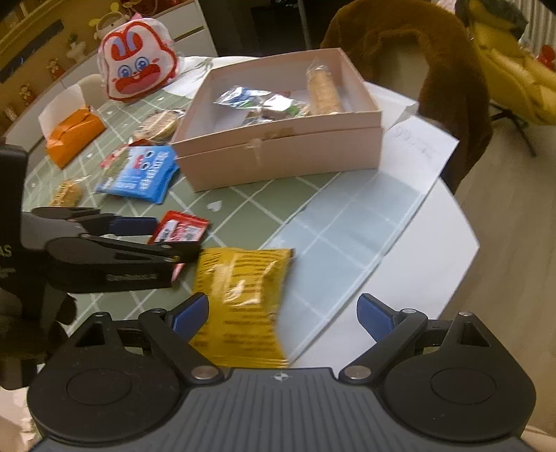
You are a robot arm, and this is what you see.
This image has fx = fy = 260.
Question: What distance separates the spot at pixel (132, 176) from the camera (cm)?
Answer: Roughly 29.3 centimetres

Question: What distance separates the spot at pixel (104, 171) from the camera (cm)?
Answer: Roughly 31.1 centimetres

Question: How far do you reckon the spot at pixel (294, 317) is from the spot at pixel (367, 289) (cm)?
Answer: Roughly 5.9 centimetres

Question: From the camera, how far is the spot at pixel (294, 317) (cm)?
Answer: Roughly 18.5 centimetres

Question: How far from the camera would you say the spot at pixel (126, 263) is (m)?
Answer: Roughly 0.132 metres

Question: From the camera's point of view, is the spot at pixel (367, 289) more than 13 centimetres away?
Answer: Yes

